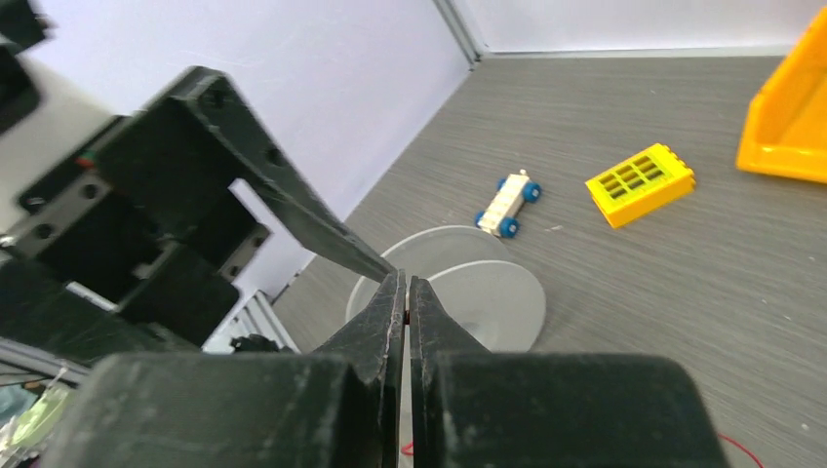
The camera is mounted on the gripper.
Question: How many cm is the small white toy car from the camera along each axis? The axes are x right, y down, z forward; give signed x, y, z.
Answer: [14.6, -6.4, 60.0]

